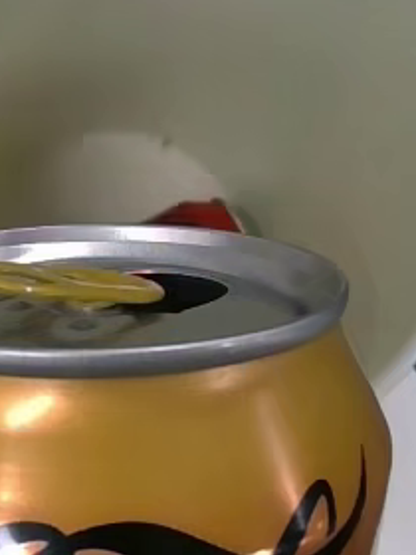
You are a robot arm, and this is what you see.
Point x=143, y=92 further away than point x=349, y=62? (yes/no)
Yes

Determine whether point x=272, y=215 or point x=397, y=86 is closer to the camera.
Point x=397, y=86

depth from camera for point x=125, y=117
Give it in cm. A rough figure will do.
Approximately 43 cm

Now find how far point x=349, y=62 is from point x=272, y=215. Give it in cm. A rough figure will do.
Approximately 11 cm

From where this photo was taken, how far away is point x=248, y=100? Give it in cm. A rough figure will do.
Approximately 36 cm

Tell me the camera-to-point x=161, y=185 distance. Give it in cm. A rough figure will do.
Approximately 45 cm

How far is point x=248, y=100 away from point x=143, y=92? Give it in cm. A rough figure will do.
Approximately 7 cm

